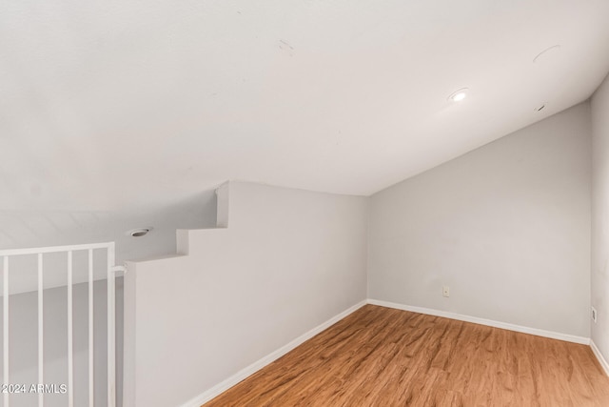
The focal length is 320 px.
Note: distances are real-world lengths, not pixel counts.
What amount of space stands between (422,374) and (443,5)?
2.44 metres

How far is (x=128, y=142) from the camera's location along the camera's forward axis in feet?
4.67

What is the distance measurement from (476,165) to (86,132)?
11.9 feet

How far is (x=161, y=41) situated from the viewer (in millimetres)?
966

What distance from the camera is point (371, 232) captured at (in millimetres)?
4270

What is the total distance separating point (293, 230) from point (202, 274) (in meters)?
1.01

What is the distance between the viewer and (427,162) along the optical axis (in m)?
3.52

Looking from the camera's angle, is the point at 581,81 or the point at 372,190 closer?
the point at 581,81

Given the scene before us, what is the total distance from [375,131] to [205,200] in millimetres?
1400

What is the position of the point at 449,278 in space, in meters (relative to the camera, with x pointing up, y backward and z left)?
(-0.87, -3.74, -1.68)

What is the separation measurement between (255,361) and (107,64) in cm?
222

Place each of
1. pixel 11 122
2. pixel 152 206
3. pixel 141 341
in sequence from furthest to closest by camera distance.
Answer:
pixel 152 206, pixel 141 341, pixel 11 122

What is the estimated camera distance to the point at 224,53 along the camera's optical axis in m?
1.10

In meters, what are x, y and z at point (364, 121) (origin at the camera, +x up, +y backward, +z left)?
(0.51, -2.02, -0.38)

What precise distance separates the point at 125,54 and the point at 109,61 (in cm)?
5

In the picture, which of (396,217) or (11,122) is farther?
(396,217)

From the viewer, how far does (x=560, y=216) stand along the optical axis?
3.19m

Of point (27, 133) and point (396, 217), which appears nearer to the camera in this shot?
point (27, 133)

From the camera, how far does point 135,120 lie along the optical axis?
1291 millimetres

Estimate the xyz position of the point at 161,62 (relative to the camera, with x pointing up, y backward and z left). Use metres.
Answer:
(0.46, -1.05, 0.46)

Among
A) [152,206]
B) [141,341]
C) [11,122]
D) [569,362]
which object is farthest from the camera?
[569,362]

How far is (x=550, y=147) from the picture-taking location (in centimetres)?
325

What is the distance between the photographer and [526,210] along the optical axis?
3344mm
